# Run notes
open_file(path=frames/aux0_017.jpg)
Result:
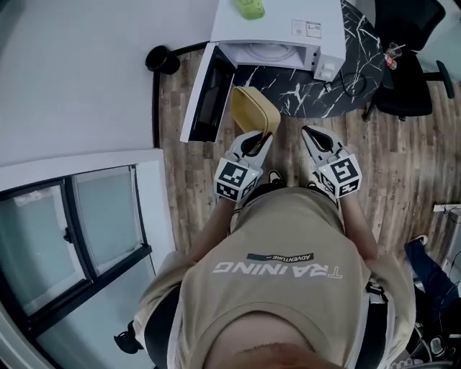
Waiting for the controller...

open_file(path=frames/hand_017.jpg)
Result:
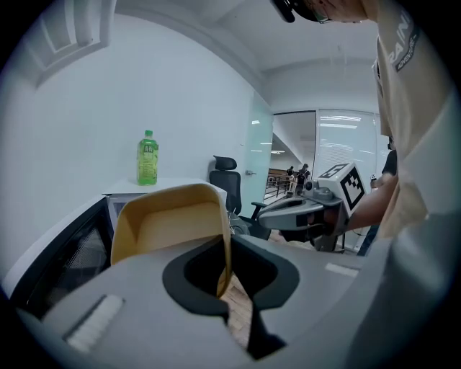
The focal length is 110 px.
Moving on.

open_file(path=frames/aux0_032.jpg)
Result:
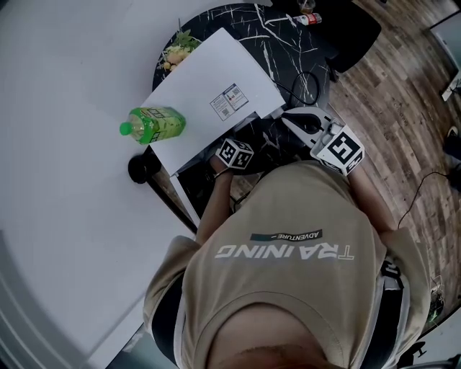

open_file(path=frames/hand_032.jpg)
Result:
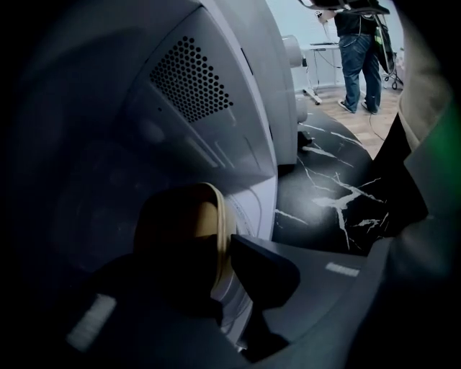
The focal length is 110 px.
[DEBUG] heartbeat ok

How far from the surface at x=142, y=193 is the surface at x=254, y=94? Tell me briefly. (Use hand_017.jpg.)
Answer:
Around 2084 mm.
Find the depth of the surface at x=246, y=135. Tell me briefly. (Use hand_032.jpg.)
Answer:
The surface at x=246, y=135 sits about 97 mm away.
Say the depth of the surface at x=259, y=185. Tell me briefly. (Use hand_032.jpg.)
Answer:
About 149 mm from the camera.
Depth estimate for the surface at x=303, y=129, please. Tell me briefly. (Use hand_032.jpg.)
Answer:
Roughly 208 mm.
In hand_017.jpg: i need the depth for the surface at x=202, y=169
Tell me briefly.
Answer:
1136 mm from the camera.
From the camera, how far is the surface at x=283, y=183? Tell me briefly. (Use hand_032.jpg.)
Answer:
Close to 179 mm.
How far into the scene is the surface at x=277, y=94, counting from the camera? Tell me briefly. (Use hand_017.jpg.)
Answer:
Maybe 1795 mm.
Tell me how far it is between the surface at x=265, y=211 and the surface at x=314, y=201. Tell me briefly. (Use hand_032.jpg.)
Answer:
My estimate is 91 mm.
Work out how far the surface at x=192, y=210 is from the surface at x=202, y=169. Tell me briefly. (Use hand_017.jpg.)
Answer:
Looks like 1039 mm.
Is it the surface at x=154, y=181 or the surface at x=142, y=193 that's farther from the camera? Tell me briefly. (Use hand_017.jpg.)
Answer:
The surface at x=154, y=181, by depth.
